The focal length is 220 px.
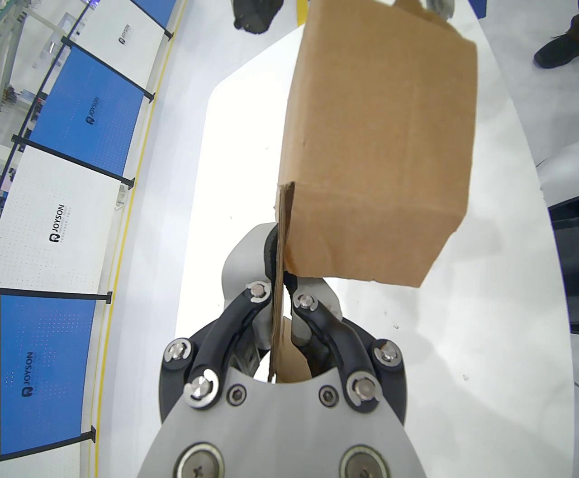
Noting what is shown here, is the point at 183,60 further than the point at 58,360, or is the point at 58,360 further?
the point at 183,60

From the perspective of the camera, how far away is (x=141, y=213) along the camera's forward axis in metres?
2.202

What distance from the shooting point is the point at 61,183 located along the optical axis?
1.981 metres

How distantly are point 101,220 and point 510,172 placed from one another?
2936 millimetres

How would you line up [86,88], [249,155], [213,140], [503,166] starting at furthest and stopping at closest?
1. [86,88]
2. [213,140]
3. [249,155]
4. [503,166]

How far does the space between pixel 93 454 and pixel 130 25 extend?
4.998 meters

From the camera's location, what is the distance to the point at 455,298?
0.220 meters

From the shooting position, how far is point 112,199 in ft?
7.598

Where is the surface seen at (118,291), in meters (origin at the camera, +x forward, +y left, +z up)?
(2.117, 1.631, -0.480)

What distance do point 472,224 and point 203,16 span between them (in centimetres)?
399.5

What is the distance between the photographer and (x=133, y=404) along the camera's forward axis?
1.576 meters

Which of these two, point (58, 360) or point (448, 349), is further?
point (58, 360)

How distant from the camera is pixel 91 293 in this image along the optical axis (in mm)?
2069

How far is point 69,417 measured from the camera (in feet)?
5.800

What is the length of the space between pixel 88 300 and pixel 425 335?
2767mm

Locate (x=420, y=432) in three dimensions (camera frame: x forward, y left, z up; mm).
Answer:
(208, -145, -196)

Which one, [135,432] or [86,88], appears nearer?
[135,432]

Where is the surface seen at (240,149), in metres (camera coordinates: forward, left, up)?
(0.484, 0.090, 0.212)

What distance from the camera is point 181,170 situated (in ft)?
6.322

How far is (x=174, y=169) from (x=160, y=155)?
44.1cm

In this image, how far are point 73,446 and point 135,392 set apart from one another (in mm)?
1068

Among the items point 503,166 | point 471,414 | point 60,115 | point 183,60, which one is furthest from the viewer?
point 183,60

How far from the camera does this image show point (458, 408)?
0.196 meters
